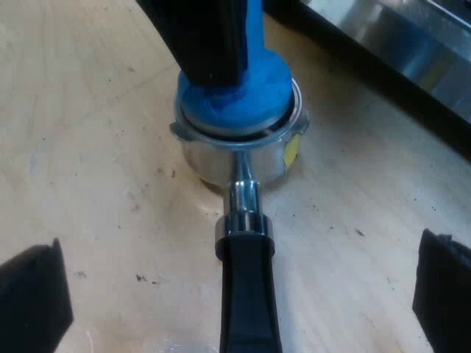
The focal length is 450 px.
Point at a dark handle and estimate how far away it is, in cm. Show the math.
Location: (249, 321)
Edges: (222, 295), (274, 293)
Span in pixels = √((274 - 222)² + (295 - 293)²) = 52 px
Real span ≈ 2.0 cm
Distance from the camera = focal length × real span / span in pixels = 450 × 2.0 / 52 = 17.3 cm
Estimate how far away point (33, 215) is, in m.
0.215
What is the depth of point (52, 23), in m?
0.284
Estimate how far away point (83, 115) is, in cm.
24.7
